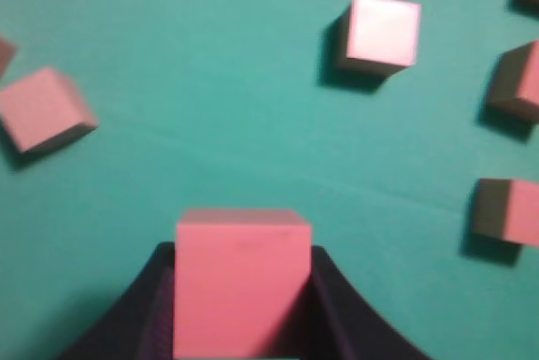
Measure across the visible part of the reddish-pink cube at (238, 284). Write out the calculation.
Physical span ≈ 2.9 cm
Opposite edges: (174, 284), (306, 284)
Span in pixels = 306 - 174 = 132 px
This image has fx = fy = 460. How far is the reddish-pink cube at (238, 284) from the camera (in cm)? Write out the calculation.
Depth = focal length · physical span / span in pixels = 460 · 2.9 / 132 = 10.1 cm
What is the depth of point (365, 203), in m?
0.242
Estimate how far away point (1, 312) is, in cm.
23.0
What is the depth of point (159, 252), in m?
0.111
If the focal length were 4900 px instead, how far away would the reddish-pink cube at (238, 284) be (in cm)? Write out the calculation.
Depth = focal length · physical span / span in pixels = 4900 · 2.9 / 132 = 107.7 cm
